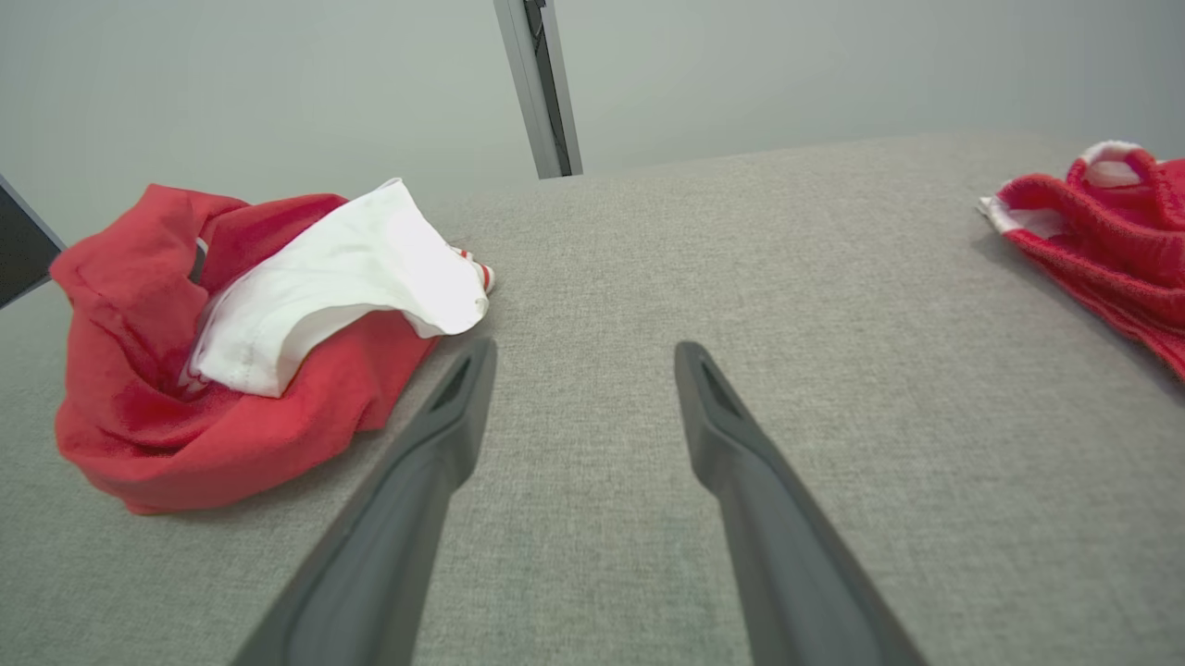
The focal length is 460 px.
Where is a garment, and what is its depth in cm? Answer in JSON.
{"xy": [232, 323], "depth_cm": 16.8}
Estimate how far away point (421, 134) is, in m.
0.673
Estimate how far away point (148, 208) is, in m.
0.188
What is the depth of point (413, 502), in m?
0.067
